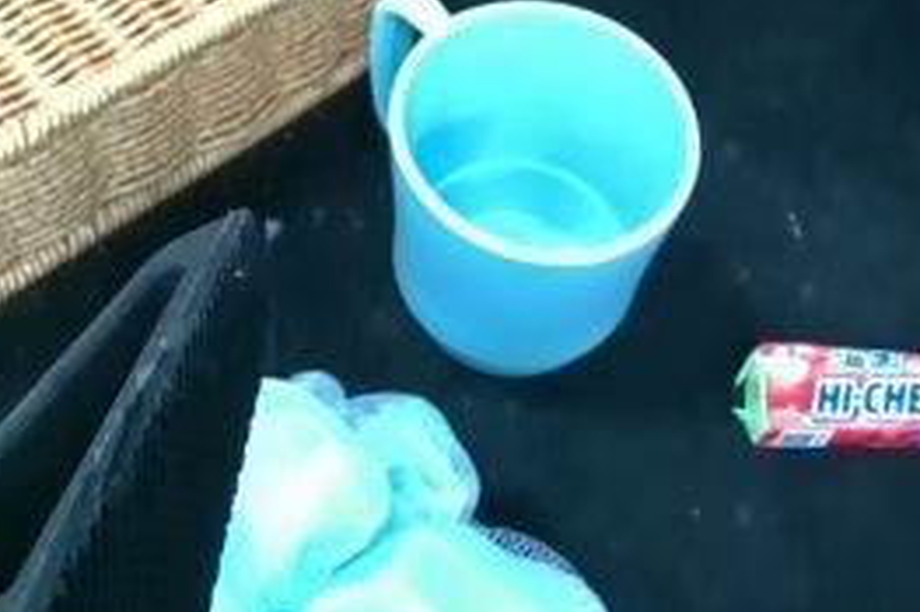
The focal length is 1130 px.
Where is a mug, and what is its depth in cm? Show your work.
Pixel: (533, 106)
Edges: (533, 1), (533, 372)
Size in pixels = 372 − 1 = 371 px
True size ≈ 10.6 cm
Distance from the camera = focal length × true size ÷ size in pixels = 1130 × 10.6 ÷ 371 = 32.3 cm
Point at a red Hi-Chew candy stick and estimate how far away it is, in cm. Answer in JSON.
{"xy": [830, 396], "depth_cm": 34.7}
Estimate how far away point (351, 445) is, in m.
0.240
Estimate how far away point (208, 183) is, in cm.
36.3
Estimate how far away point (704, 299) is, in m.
0.376
